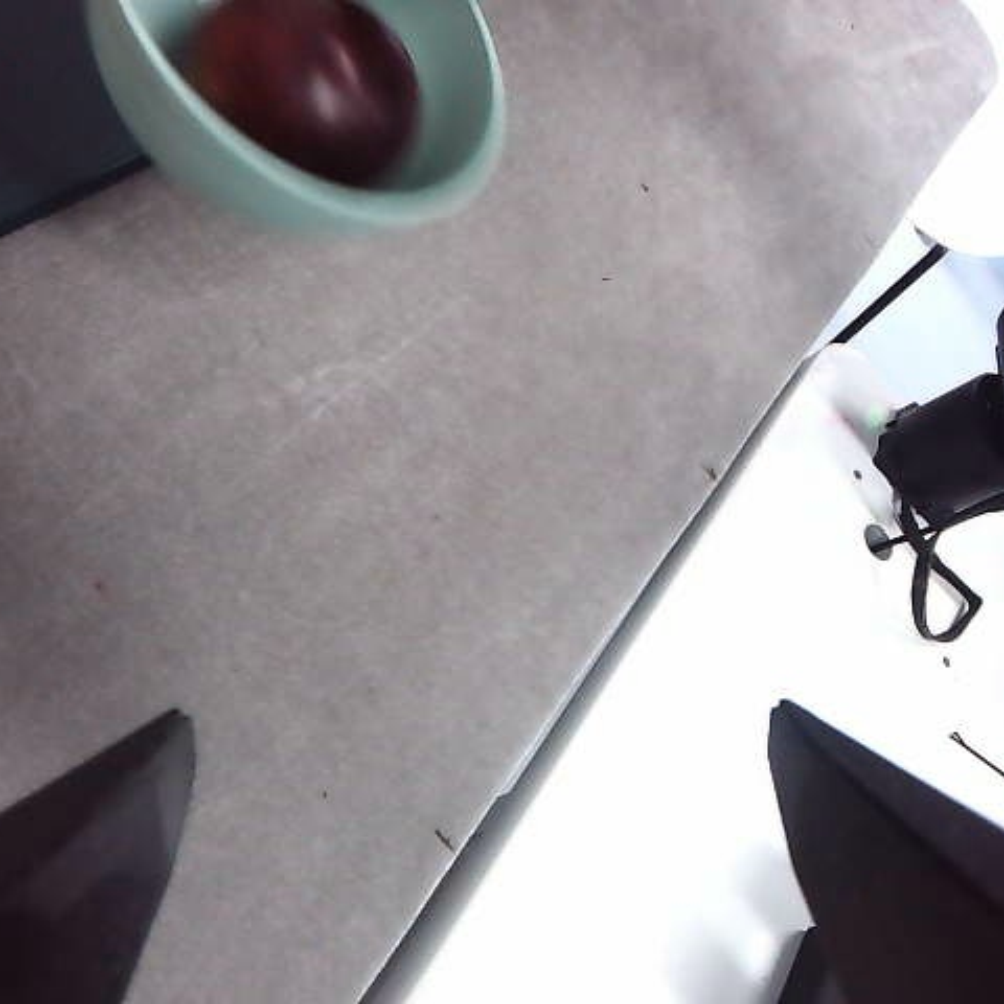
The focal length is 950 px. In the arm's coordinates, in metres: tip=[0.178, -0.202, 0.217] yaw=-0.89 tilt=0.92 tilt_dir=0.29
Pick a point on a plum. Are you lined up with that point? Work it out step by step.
Plum: pixel (312, 86)
Going straight down, the gripper lands at: (191, 876)
Offset right in the picture ≈ -0.013 m (measured parallel to the ground, though from here the point appears right of the landing spot)
Offset up in the picture ≈ 0.214 m
Picture right, in the arm's axes = (cos(yaw), sin(yaw)) = (cos(-0.89), sin(-0.89)) = (0.629, -0.777)
Picture up, in the arm's axes = (-sin(yaw), cos(yaw)) = (0.777, 0.629)
Move = offset right * picture right + offset up * picture up = -0.013 * (0.629, -0.777) + 0.214 * (0.777, 0.629) = (0.158, 0.145) m
Target = tip + move = (0.178, -0.202) + (0.158, 0.145) = (0.336, -0.057) m
Length of the move = sqrt(0.158^2 + 0.145^2) = 0.214 m
Lined up (within 0.02 m)? 0.214 >= 0.02, so no
